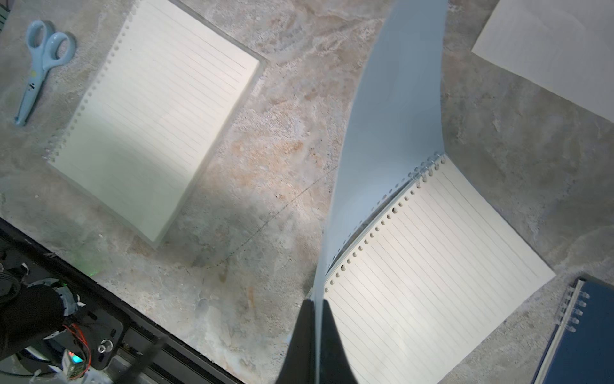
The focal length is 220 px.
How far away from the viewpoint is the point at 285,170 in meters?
0.268

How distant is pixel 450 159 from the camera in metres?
0.256

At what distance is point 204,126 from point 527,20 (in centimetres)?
40.6

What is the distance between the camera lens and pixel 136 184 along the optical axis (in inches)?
11.09

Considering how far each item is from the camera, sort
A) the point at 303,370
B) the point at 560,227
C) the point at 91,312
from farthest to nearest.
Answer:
the point at 91,312, the point at 560,227, the point at 303,370

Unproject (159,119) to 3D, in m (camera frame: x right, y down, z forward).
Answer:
(-0.196, -0.085, 0.278)

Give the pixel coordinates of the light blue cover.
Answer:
[392, 99]

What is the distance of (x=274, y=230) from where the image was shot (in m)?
0.270

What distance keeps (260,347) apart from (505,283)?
305 millimetres

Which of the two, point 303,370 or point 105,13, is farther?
point 105,13

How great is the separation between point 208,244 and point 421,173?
27.8cm

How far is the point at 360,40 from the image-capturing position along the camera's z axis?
10.37 inches

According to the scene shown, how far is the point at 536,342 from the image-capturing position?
25.0cm

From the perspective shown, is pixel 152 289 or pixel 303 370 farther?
pixel 152 289

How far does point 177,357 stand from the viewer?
11.02 inches

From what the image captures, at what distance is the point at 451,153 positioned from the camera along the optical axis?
256mm

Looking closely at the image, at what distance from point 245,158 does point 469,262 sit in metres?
0.295

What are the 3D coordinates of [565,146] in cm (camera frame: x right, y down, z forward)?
(29.5, -4.7, 24.8)
